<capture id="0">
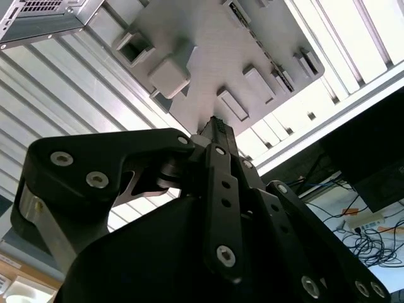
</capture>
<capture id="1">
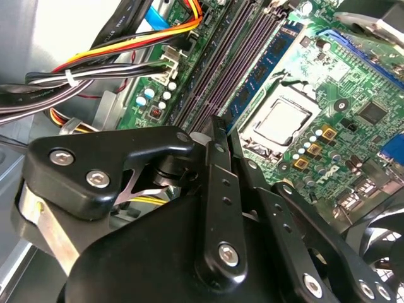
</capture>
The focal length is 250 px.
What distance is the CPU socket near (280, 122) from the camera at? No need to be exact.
21 cm
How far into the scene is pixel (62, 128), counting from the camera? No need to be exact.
18 cm
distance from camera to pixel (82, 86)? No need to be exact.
15 cm
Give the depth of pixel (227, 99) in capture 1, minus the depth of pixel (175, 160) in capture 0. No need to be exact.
8 cm
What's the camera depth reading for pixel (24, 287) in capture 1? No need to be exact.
20 cm
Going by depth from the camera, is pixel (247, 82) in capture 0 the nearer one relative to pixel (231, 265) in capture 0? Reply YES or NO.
NO
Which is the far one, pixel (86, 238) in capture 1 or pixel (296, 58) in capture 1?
pixel (296, 58) in capture 1
